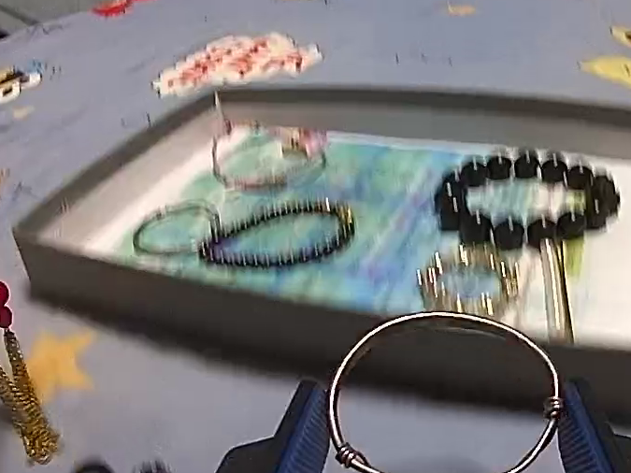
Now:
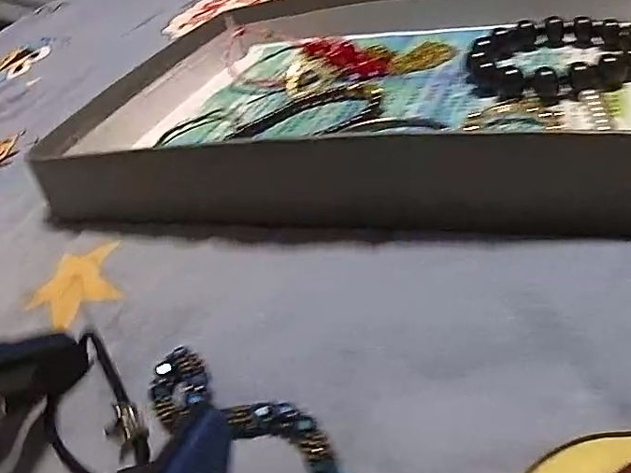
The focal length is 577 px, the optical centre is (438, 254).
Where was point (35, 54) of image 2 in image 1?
[26, 79]
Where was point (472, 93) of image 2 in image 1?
[438, 228]
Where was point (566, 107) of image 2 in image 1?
[524, 259]
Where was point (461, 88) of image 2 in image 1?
[429, 220]
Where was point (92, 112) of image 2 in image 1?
[76, 186]
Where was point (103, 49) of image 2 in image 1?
[91, 91]
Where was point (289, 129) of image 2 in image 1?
[263, 241]
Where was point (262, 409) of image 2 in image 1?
out of view
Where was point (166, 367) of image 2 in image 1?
out of view
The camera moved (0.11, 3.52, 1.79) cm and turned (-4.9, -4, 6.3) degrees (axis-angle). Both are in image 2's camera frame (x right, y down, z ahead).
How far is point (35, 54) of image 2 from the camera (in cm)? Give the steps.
Same point in image 1: (26, 79)
Lens distortion: too large to triangulate
Estimated depth ≈ 50.8 cm
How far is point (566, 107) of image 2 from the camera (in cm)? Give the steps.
Same point in image 1: (524, 259)
Lens distortion: small
Corrected for the turn = (524, 259) rotated by (4.9, 4, -6.3) degrees = (563, 198)
Shift in y = 198 - 107 = 91 px
Pixels from centre = 198 - 254 = -56 px
Depth = (focal length * move down - pixels from centre * move ahead) / shift = (577 * 3.52 - (-56) * 1.79) / 91 = (2031.04 - (-100.24)) / 91 = 2131.28 / 91 = 23.4 cm
